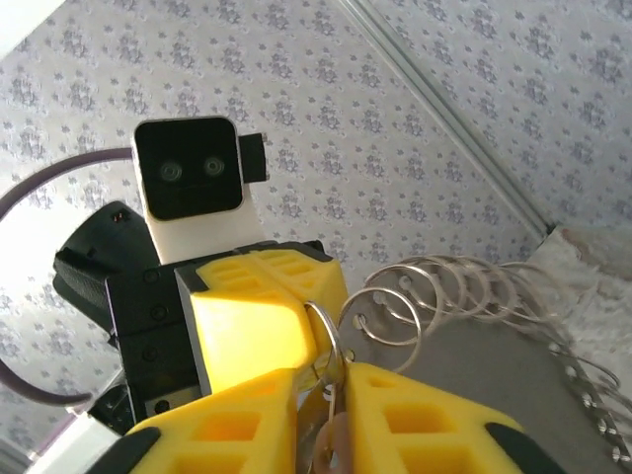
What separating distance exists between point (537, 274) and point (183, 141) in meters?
0.756

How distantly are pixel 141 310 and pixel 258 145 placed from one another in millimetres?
90

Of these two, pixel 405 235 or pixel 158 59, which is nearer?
pixel 158 59

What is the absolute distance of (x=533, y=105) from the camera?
61.1 centimetres

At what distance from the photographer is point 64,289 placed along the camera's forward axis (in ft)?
0.769

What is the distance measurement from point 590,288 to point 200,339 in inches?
27.56

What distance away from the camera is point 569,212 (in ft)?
2.496

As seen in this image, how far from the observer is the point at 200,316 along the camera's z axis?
0.111m

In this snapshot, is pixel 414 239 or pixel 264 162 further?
pixel 414 239

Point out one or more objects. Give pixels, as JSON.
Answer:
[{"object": "small key", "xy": [335, 449]}, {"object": "keyring", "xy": [326, 320]}]

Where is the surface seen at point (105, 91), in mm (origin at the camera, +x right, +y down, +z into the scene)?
(-365, -252, 658)

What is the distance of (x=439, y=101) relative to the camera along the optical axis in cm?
75.8

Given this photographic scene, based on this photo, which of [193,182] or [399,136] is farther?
[399,136]

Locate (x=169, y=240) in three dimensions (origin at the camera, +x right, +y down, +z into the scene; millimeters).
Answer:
(-64, 1, 165)

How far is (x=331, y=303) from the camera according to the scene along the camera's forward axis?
0.113m

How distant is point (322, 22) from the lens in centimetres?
72.2

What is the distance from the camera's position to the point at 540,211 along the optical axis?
0.819 m
